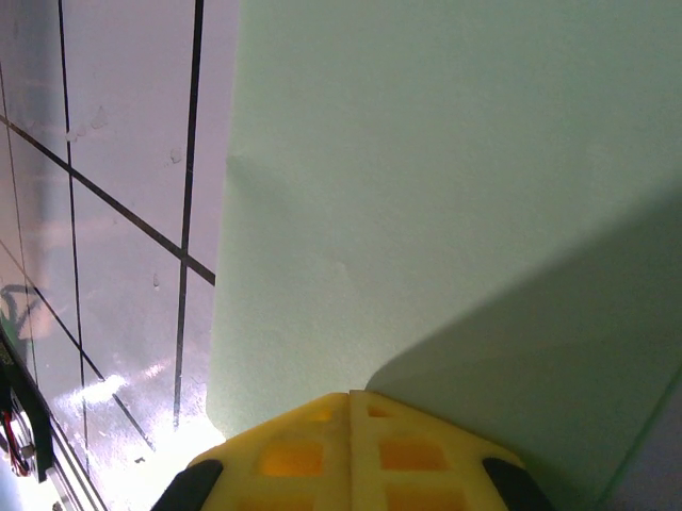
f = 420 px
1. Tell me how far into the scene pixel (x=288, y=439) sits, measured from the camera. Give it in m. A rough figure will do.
0.07 m
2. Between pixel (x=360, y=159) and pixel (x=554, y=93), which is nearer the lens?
pixel (x=554, y=93)
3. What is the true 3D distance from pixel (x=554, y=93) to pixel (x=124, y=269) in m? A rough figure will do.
0.16 m
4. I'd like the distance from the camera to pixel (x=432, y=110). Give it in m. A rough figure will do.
0.07 m
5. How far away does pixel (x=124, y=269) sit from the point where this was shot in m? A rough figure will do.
0.17 m
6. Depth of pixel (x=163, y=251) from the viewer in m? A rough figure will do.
0.14 m
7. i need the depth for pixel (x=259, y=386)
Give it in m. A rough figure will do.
0.12 m
